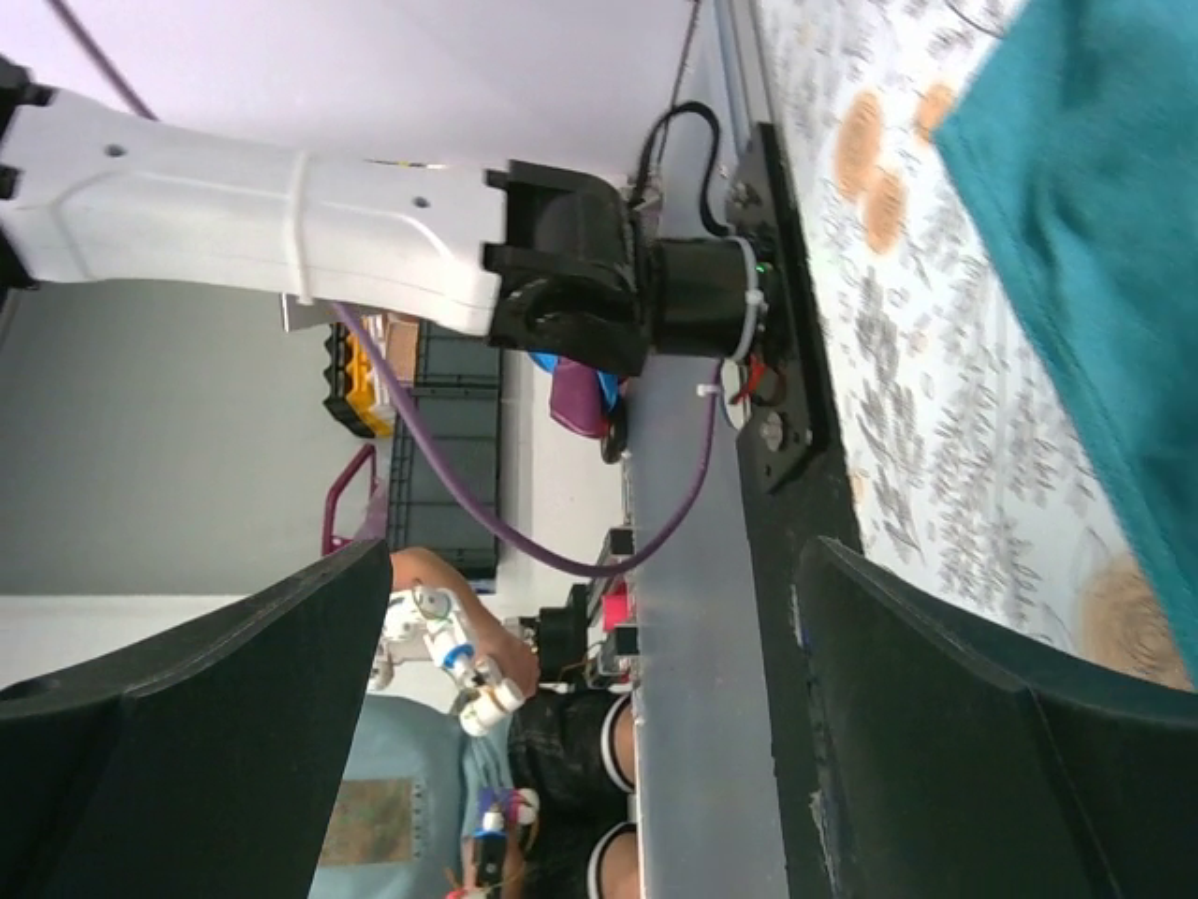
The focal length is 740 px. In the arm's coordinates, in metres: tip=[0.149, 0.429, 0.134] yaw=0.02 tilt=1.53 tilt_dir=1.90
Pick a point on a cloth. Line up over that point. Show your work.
Cloth: at (1067, 145)
Where the gripper would land: (1115, 570)
Gap right in the picture ≈ 0.028 m, after correcting for the viewing angle (in raw pixels, the point is left of the landing spot)
Gap up in the picture ≈ 0.095 m
Picture right, in the arm's axes = (cos(yaw), sin(yaw)) = (cos(0.02), sin(0.02)) = (1.000, 0.020)
Picture up, in the arm's axes = (-sin(yaw), cos(yaw)) = (-0.020, 1.000)
Move = gap right × picture right + gap up × picture up = 0.028 × (1.000, 0.020) + 0.095 × (-0.020, 1.000) = (0.026, 0.096) m
New position = tip + move = (0.149, 0.429) + (0.026, 0.096) = (0.175, 0.525) m
Length of the move = √(0.026² + 0.096²) = 0.099 m
Already lined up (within 0.02 m)? 0.099 ≥ 0.02, so no
